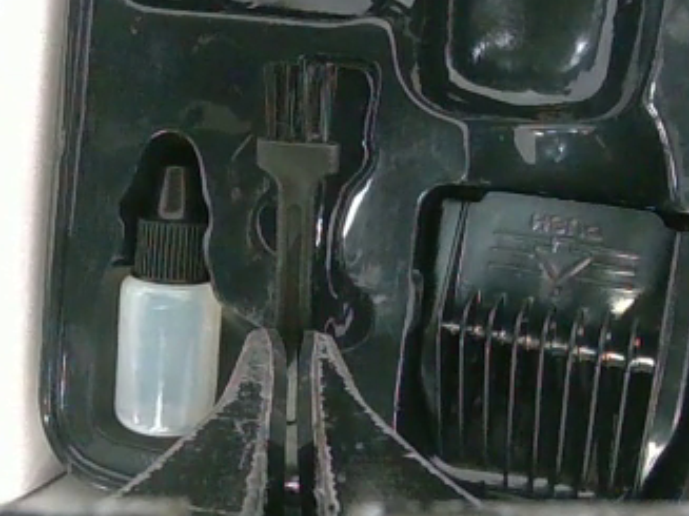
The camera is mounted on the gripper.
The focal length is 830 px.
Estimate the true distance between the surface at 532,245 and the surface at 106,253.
81 mm

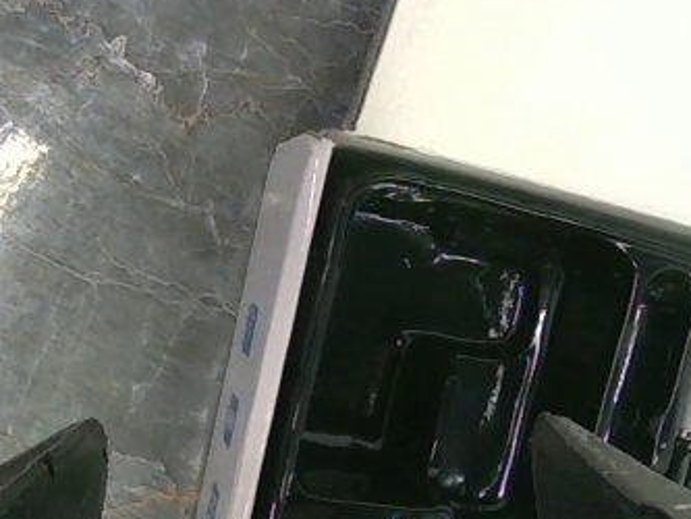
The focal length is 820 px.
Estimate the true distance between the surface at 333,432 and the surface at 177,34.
140 mm

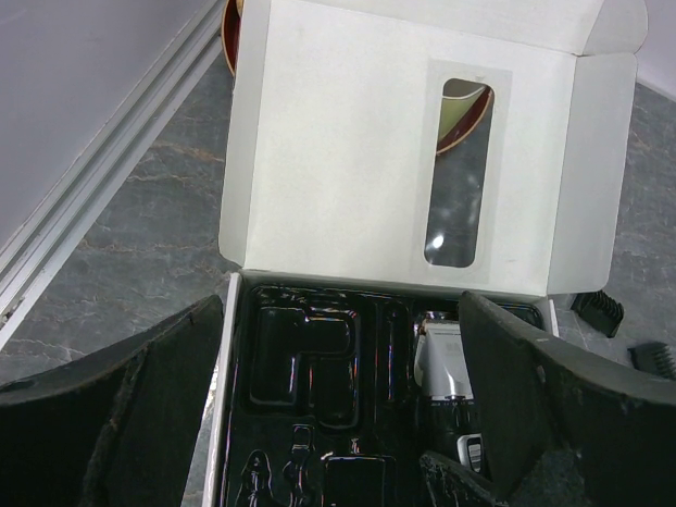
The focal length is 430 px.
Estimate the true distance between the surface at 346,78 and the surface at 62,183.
277 mm

